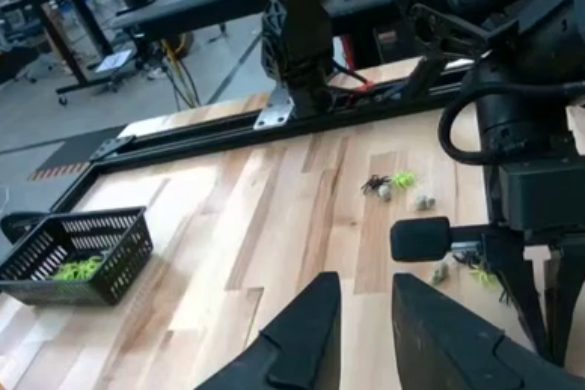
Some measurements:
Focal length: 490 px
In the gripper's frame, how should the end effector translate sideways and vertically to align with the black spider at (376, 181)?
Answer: right 4.5cm, down 9.4cm
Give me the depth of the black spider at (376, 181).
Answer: 52.1cm
